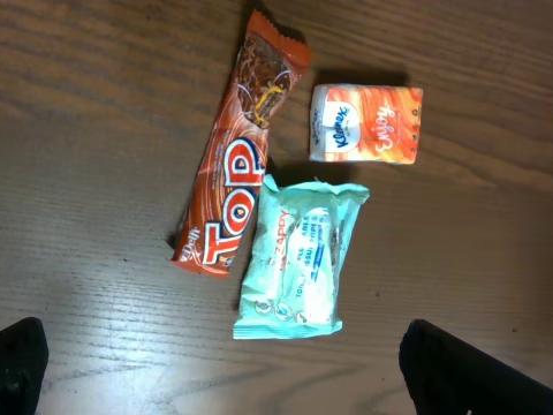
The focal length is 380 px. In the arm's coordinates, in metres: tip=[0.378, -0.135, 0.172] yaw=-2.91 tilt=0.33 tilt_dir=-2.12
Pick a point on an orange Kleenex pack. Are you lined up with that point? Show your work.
Orange Kleenex pack: at (365, 117)
Where the gripper would land: (160, 201)
Gap right in the picture ≈ 0.133 m
Gap up in the picture ≈ 0.059 m
Picture right, in the arm's axes = (cos(yaw), sin(yaw)) = (cos(-2.91), sin(-2.91)) = (-0.973, -0.230)
Picture up, in the arm's axes = (-sin(yaw), cos(yaw)) = (0.230, -0.973)
Move = gap right × picture right + gap up × picture up = 0.133 × (-0.973, -0.230) + 0.059 × (0.230, -0.973) = (-0.116, -0.088) m
Target = tip + move = (0.378, -0.135) + (-0.116, -0.088) = (0.262, -0.223) m
Distance to move = √((-0.116)² + (-0.088)²) = 0.146 m
Lined up (within 0.02 m)? 0.146 ≥ 0.02, so no
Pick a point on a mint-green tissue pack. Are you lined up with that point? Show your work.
Mint-green tissue pack: at (307, 212)
Where the gripper would land: (160, 201)
Gap right in the picture ≈ 0.096 m
Gap up in the picture ≈ -0.004 m
Picture right, in the arm's axes = (cos(yaw), sin(yaw)) = (cos(-2.91), sin(-2.91)) = (-0.973, -0.230)
Picture up, in the arm's axes = (-sin(yaw), cos(yaw)) = (0.230, -0.973)
Move = gap right × picture right + gap up × picture up = 0.096 × (-0.973, -0.230) + (-0.004) × (0.230, -0.973) = (-0.094, -0.018) m
Target = tip + move = (0.378, -0.135) + (-0.094, -0.018) = (0.284, -0.153) m
Distance to move = √((-0.094)² + (-0.018)²) = 0.096 m
Lined up (within 0.02 m)? 0.096 ≥ 0.02, so no
